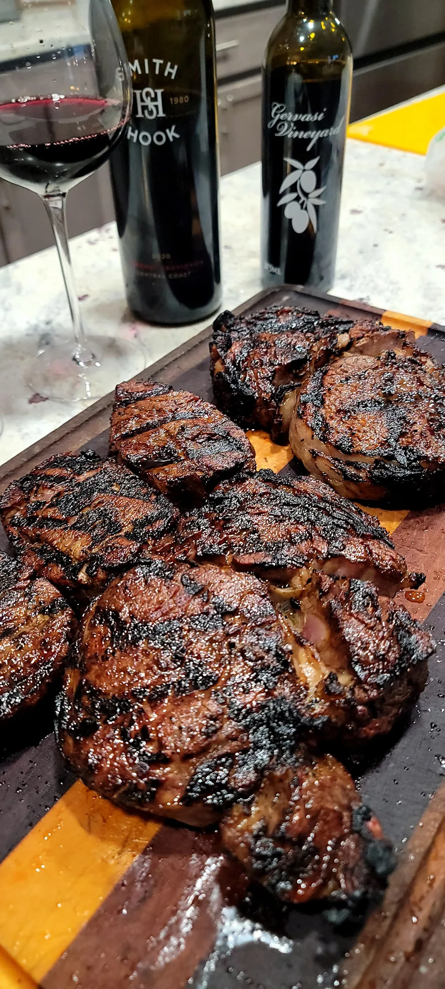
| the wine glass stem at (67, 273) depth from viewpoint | 53 cm. |
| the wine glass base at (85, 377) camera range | 56 cm. |
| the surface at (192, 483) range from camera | 43 cm. |
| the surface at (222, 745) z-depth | 33 cm. |
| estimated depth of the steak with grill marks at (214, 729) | 33 cm. |
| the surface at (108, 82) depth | 47 cm. |
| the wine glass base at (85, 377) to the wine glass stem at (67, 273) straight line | 7 cm. |
